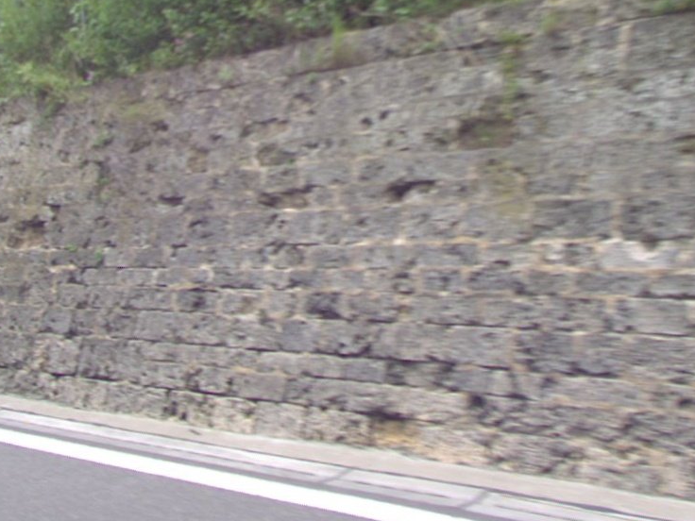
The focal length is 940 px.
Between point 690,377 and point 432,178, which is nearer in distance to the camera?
point 690,377

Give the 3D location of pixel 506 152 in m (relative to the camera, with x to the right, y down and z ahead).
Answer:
(1.05, -0.71, 6.47)

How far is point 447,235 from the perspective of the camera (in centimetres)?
661

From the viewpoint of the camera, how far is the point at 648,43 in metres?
6.12

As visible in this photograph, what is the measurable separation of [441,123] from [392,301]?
130 centimetres

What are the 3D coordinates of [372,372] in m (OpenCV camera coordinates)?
(0.16, 0.76, 6.65)

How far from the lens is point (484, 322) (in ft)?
20.6

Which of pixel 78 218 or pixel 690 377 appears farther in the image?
pixel 78 218

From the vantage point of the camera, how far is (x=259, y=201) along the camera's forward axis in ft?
25.3

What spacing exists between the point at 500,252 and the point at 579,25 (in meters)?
1.55

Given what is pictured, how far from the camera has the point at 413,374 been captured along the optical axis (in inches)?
255

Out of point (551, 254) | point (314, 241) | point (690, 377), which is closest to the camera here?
point (690, 377)

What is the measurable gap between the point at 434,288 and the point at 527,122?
1.25 metres

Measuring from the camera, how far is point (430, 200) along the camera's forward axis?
675 centimetres

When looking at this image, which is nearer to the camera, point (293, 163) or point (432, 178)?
point (432, 178)

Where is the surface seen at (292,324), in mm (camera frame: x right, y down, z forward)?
(-436, 476, 7207)

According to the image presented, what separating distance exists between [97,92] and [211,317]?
10.0 feet

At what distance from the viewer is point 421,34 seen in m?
7.18

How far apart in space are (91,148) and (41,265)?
1259 mm

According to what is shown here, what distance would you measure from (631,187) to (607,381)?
1175mm

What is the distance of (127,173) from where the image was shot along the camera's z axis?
8.74m

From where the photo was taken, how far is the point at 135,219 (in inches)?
337

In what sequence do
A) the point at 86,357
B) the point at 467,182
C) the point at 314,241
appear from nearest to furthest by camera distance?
the point at 467,182, the point at 314,241, the point at 86,357
